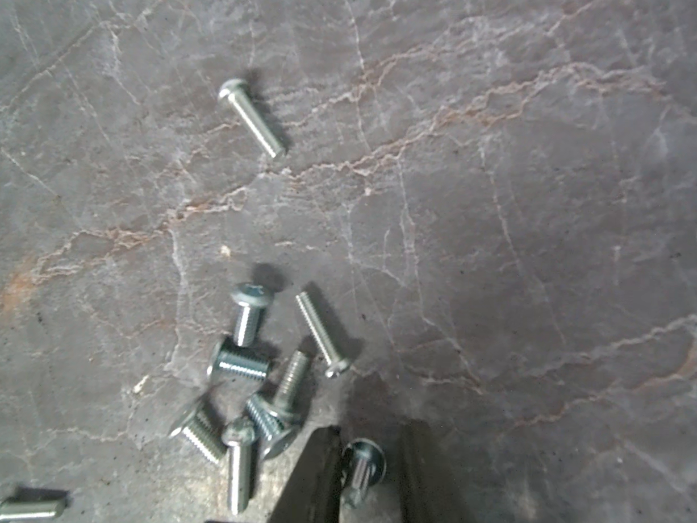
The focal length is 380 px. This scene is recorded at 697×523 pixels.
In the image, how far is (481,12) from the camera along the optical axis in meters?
0.094

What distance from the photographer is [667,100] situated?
0.084m

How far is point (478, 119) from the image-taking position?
3.74 inches

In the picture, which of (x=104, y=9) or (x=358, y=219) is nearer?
(x=358, y=219)

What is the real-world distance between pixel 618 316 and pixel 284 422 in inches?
3.48

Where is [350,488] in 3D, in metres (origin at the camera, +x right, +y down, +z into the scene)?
(0.001, 0.055, 0.103)

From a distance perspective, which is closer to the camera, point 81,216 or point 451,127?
point 451,127

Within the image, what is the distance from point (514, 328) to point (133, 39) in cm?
13.9

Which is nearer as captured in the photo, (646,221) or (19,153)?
(646,221)

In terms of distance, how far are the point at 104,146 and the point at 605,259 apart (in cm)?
14.9

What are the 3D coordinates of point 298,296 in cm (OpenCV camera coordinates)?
(-1.3, 0.8, 10.5)

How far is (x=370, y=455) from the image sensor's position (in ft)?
0.339

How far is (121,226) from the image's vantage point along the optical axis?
0.407 feet

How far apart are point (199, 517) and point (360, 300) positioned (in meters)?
0.077

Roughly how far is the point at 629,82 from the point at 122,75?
14.5 centimetres

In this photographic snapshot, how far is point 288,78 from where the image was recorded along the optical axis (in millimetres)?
108

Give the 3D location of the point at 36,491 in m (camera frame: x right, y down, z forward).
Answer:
(-0.101, 0.069, 0.134)

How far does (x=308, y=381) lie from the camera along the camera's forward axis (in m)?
0.109

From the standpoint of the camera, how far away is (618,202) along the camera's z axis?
8.7 centimetres

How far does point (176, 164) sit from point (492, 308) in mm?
100

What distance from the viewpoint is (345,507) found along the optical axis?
0.107 m
